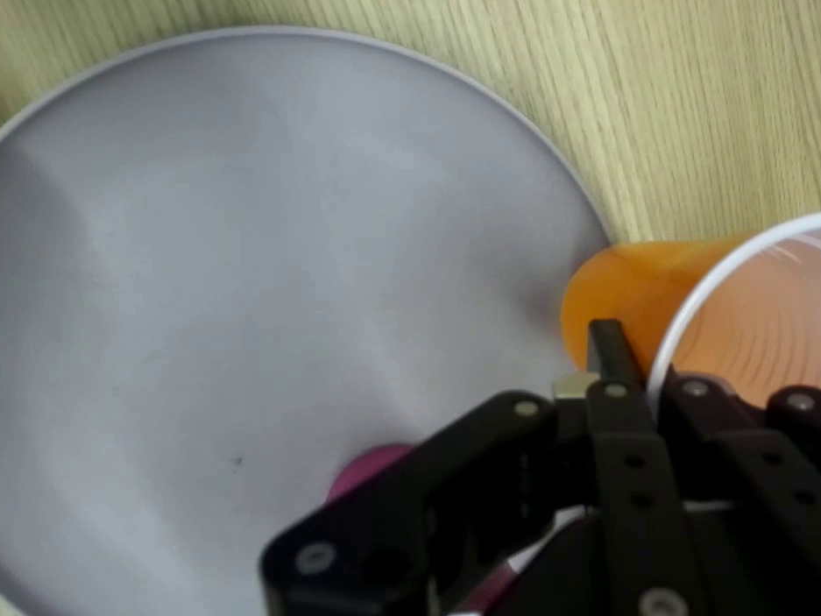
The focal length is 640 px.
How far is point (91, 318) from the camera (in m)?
0.230
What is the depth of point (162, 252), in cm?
23.1
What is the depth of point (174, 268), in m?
0.234
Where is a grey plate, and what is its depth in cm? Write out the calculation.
Pixel: (270, 231)
Opposite edges: (56, 92), (344, 461)
Apparent size = sqrt((344 - 56)^2 + (461 - 92)^2) = 468 px
Actual size: about 16.7 cm
Depth = focal length * actual size / apparent size = 640 * 16.7 / 468 = 22.8 cm
